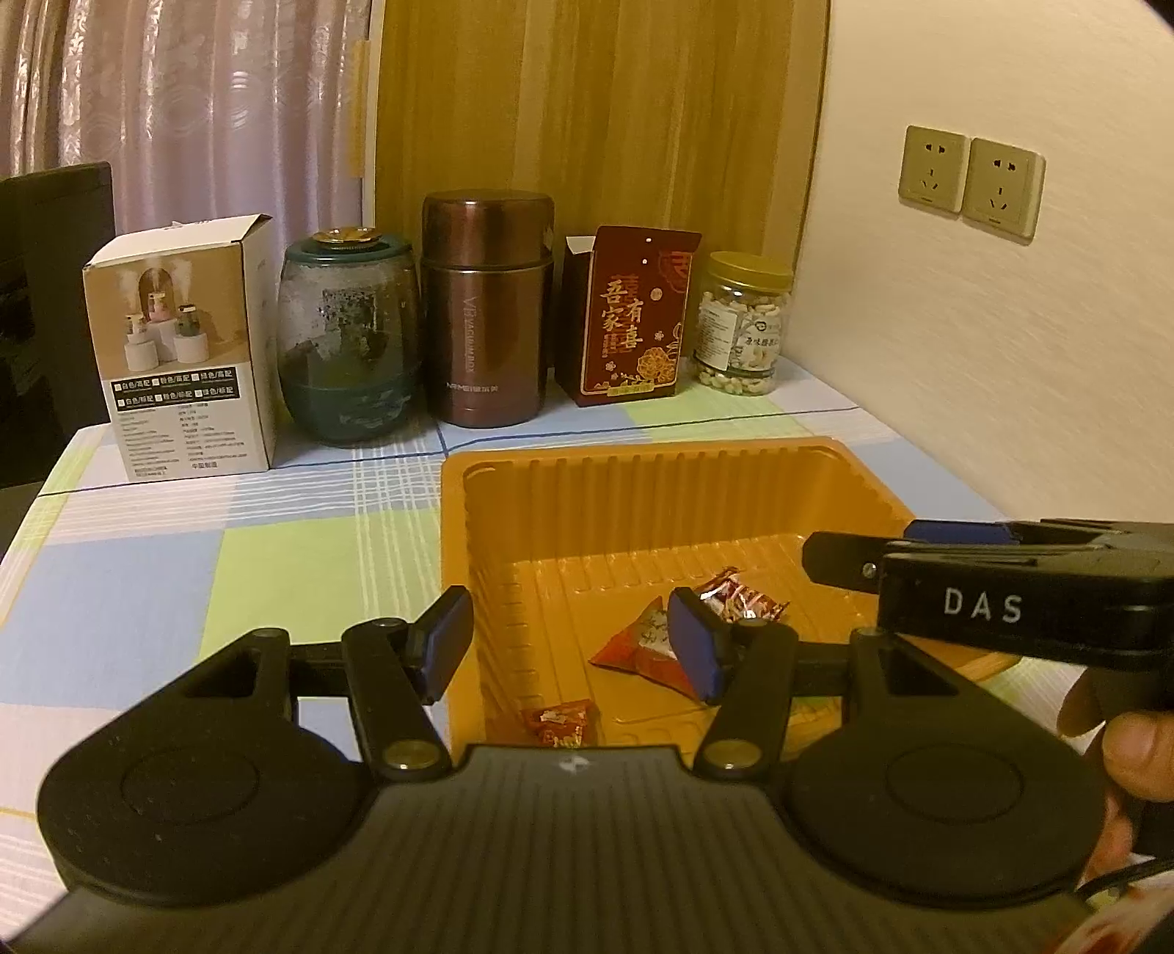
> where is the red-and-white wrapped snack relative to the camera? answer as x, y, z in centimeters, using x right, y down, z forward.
(9.2, 7.3, 29.3)
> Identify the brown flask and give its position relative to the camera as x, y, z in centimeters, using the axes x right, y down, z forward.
(-6.8, -12.3, 41.8)
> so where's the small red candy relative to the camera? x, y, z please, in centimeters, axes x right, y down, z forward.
(-0.6, 11.2, 22.0)
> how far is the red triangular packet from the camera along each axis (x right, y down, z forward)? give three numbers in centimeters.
(3.1, 8.6, 24.9)
